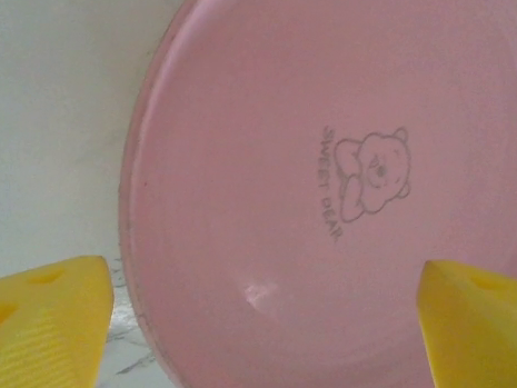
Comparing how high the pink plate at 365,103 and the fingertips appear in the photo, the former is higher.
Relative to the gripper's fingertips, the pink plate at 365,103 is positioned 0.04 meters right, 0.00 meters up and 0.09 meters forward.
